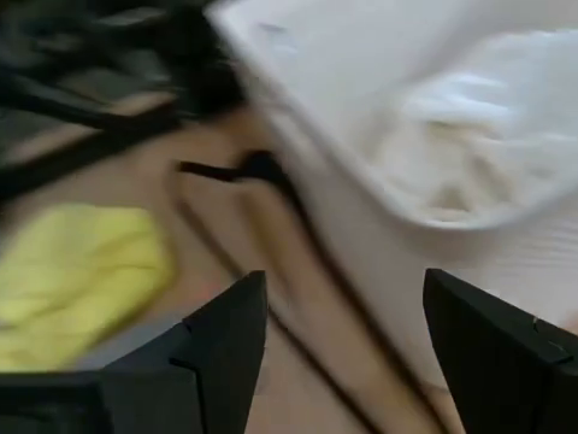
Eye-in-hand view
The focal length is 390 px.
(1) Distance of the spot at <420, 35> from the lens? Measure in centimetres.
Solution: Approximately 39.7 centimetres
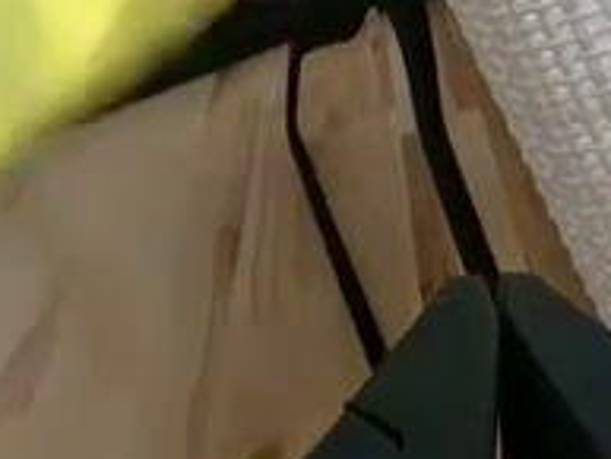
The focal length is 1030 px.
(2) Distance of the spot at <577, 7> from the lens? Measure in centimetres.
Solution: Approximately 16.8 centimetres
